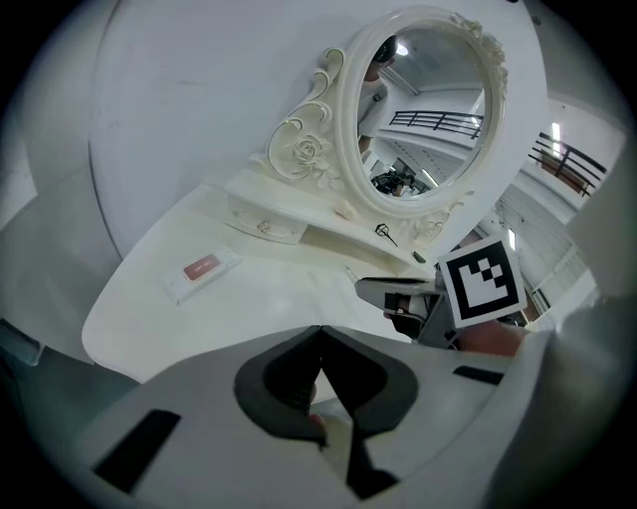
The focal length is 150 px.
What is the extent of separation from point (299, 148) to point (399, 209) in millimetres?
334

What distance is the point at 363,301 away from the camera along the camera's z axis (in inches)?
13.31

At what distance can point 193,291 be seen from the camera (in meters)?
0.172

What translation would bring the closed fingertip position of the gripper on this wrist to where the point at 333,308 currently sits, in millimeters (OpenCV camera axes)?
(22, 54, 174)

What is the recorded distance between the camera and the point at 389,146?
4682 millimetres

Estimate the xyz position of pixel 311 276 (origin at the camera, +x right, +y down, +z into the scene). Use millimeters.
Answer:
(-16, 48, 313)

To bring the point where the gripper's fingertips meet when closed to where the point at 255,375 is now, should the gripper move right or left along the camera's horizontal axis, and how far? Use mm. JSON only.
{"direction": "left", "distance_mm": 34}

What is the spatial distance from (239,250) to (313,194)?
23.1 centimetres

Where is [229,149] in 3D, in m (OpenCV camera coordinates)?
(-0.225, -0.264, 0.302)

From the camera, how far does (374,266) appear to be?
477mm

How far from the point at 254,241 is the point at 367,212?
32.4cm

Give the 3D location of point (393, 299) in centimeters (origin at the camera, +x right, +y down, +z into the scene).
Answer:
(8.5, 5.2, 15.7)

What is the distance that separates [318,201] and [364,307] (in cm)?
28.6

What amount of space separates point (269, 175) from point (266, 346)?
363mm

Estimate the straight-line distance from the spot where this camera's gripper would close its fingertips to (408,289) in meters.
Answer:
0.096

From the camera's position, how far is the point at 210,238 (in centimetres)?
24.9

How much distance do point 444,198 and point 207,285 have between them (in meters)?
0.675

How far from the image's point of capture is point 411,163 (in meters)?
4.281

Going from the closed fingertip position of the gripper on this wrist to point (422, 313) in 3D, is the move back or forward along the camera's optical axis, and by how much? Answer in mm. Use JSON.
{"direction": "forward", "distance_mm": 22}

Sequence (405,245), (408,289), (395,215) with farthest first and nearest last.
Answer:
(405,245) > (395,215) > (408,289)

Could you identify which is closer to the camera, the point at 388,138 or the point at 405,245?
the point at 405,245

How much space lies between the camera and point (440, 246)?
65.4 cm

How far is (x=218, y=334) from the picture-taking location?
0.526 ft

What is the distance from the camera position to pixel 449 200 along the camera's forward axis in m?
0.408

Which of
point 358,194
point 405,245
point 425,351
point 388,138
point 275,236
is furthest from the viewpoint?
point 388,138

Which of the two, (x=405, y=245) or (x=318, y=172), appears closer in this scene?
(x=318, y=172)

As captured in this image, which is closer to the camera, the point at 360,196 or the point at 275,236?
the point at 275,236
